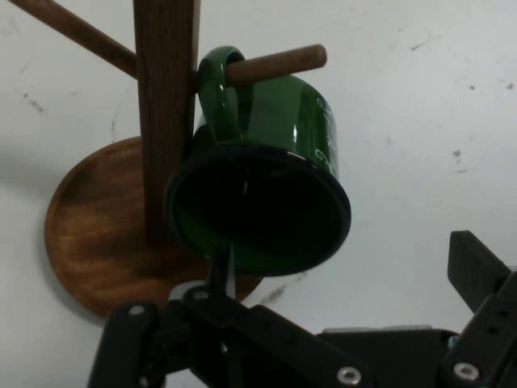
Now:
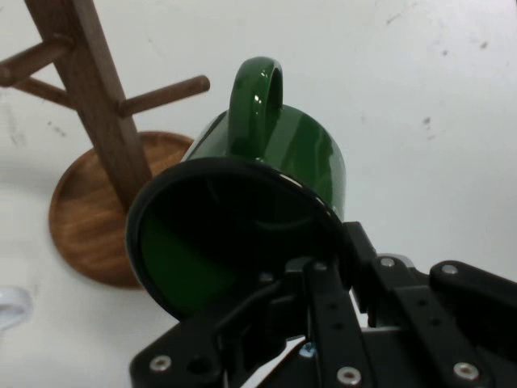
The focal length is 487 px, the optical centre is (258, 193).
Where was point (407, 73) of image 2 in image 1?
[434, 101]
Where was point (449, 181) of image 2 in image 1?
[483, 221]
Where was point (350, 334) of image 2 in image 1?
on the gripper
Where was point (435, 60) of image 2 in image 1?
[462, 93]
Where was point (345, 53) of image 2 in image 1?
[369, 72]
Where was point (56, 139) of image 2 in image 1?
[32, 114]
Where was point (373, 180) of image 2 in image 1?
[401, 209]
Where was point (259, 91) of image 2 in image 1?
moved
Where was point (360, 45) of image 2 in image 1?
[385, 67]
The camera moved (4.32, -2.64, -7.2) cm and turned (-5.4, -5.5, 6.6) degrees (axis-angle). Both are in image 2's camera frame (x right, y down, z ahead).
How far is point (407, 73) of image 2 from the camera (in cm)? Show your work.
Same point in image 1: (434, 101)
Lens distortion: small
Corrected for the turn = (434, 101) rotated by (5.4, 5.5, -6.6) degrees = (479, 24)
Parallax in x = 479 − 407 = 72 px
Pixels from centre = 479 − 258 = 221 px
Depth = (focal length × move right − pixels from centre × move ahead) / parallax = (487 × 4.32 − 221 × (-7.2)) / 72 = (2103.84 − (-1591.2)) / 72 = 3695.04 / 72 = 51.3 cm
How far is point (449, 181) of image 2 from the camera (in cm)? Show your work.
Same point in image 1: (483, 221)
Lens distortion: small
Corrected for the turn = (483, 221) rotated by (5.4, 5.5, -6.6) degrees = (542, 145)
Parallax in x = 542 − 449 = 93 px
Pixels from centre = 542 − 258 = 284 px
Depth = (focal length × move right − pixels from centre × move ahead) / parallax = (487 × 4.32 − 284 × (-7.2)) / 93 = (2103.84 − (-2044.8)) / 93 = 4148.64 / 93 = 44.6 cm
